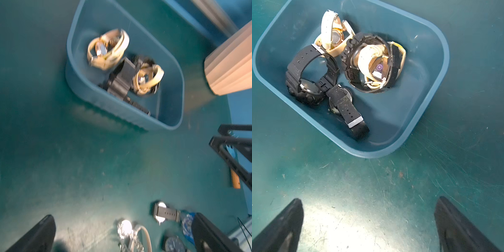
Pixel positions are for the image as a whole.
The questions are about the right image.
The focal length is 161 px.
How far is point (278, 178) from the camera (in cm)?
24.9
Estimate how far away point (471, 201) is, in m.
0.193
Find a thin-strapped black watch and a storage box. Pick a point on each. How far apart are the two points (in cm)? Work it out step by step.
Thin-strapped black watch: pixel (349, 111), depth: about 22.3 cm
Storage box: pixel (413, 94), depth: about 23.4 cm
Gap across the image: about 9.6 cm
Depth gap = 23.4 - 22.3 = 1.1 cm
Total distance = sqrt(gap across the image^2 + depth gap^2) = sqrt(9.6^2 + 1.1^2) = 9.7 cm
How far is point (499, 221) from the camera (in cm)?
18.3
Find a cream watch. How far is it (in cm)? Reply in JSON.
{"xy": [334, 36], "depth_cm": 24.2}
